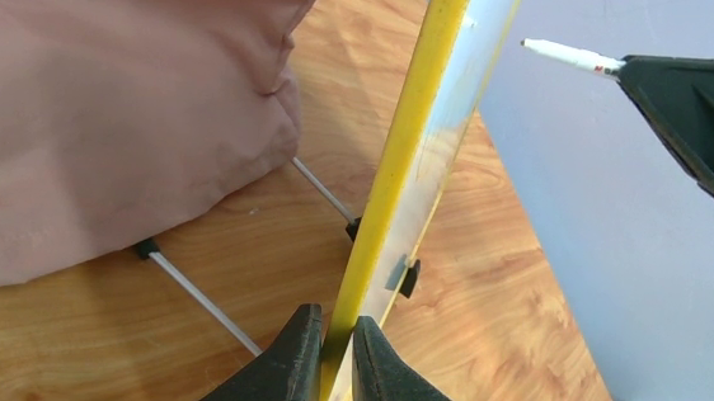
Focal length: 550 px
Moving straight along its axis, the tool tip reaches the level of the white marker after eighteen centimetres.
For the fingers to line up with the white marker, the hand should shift twelve centimetres right.
